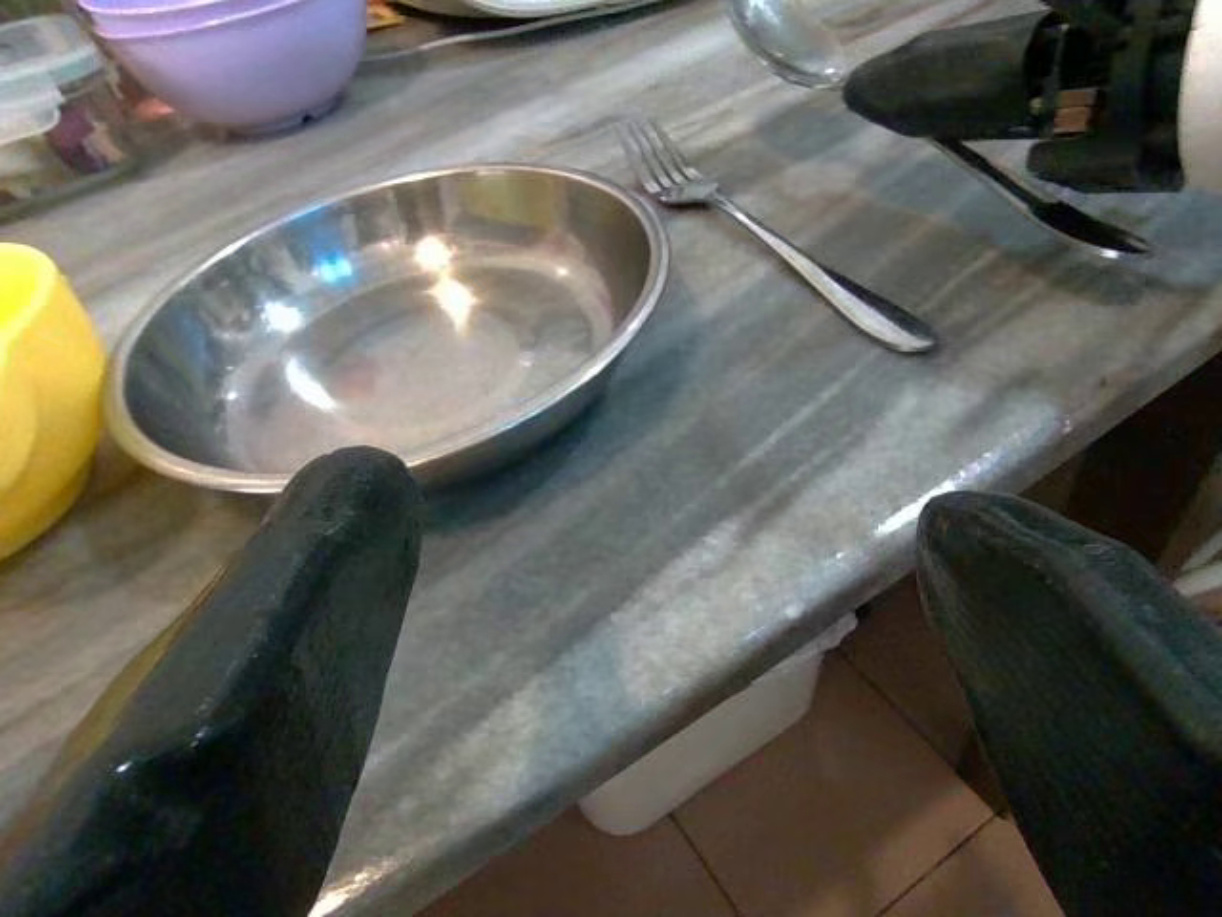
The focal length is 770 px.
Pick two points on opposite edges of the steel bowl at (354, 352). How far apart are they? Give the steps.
True size ~ 15.2 cm
Edge pixels: (112, 433), (667, 248)
Size in pixels = sqrt((667 - 112)**2 + (433 - 248)**2) = 585 px
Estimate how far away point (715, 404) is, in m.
0.21
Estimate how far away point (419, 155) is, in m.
0.37
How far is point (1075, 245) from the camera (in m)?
0.23
